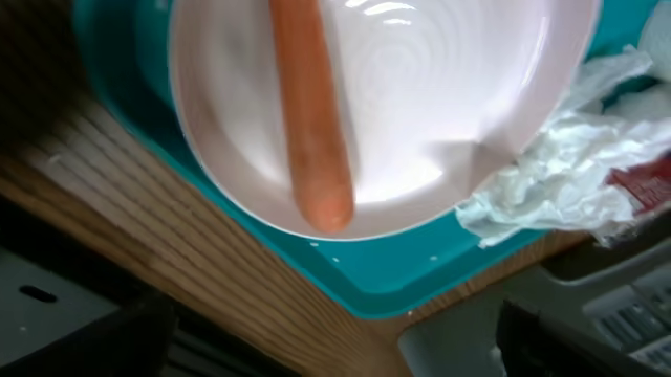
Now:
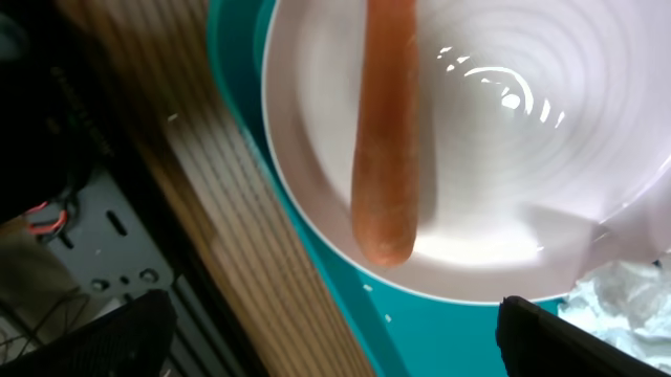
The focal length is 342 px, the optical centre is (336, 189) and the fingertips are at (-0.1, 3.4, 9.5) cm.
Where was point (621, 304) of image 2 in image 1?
[504, 204]
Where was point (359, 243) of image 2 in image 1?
[310, 223]
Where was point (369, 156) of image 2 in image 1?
[305, 152]
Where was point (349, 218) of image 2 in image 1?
[291, 200]
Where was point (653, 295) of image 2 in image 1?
[517, 186]
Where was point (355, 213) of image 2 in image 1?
[302, 200]
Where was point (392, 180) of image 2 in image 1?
[331, 167]
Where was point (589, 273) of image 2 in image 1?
[480, 186]
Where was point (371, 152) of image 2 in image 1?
[307, 148]
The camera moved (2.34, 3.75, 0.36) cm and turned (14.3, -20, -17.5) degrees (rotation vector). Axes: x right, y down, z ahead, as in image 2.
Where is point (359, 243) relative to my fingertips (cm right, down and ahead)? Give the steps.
Match in image 1: (310, 223)
Lens distortion: small
Without the rotation = (310, 223) rotated by (-14.3, 20, 17.5) degrees = (408, 324)
Shift in y = 324 - 243 = 81 px
Pixels from centre = 324 - 189 = 135 px
Depth = (focal length · move down - pixels from centre · move ahead) / shift = (342 · 3.75 - 135 · 0.36) / 81 = (1282.5 - 48.6) / 81 = 1233.9 / 81 = 15.2 cm
Right of the camera = (x - centre x) · depth / focal length = (359 - 336) · 15.2 / 342 = 1.0 cm
Down from the camera = (y - centre y) · depth / focal length = (243 - 189) · 15.2 / 342 = 2.4 cm
Offset = (right, down, depth) - fingertips = (1.0, 2.4, 15.2) - (-0.1, 3.4, 9.5) = (1.1, -1.0, 5.7) cm
If I closed now, would that point be between the fingertips? no
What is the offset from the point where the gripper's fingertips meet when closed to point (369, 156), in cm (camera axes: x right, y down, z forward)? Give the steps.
Match in image 1: (305, 152)
Lens distortion: small
Without the rotation = (305, 152) rotated by (-14.3, 20, 17.5) degrees = (425, 249)
Shift in y = 249 - 156 = 93 px
Pixels from centre = 249 - 189 = 60 px
Depth = (focal length · move down - pixels from centre · move ahead) / shift = (342 · 3.75 - 60 · 0.36) / 93 = (1282.5 - 21.6) / 93 = 1260.9 / 93 = 13.6 cm
Right of the camera = (x - centre x) · depth / focal length = (369 - 336) · 13.6 / 342 = 1.3 cm
Down from the camera = (y - centre y) · depth / focal length = (156 - 189) · 13.6 / 342 = -1.3 cm
Offset = (right, down, depth) - fingertips = (1.3, -1.3, 13.6) - (-0.1, 3.4, 9.5) = (1.4, -4.7, 4.1) cm
If I closed now, would that point be between the fingertips? no
